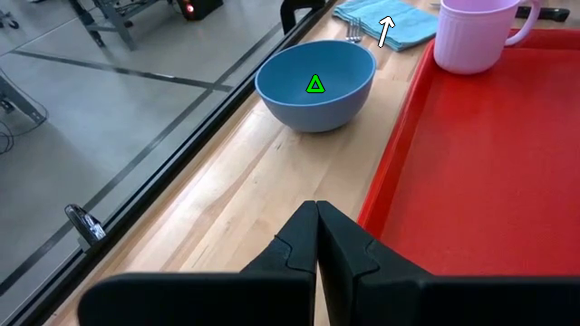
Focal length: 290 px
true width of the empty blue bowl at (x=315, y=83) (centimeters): 14.2
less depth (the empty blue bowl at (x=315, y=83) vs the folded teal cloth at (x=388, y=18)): empty blue bowl
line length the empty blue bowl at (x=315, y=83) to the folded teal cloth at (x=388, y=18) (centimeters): 26.3
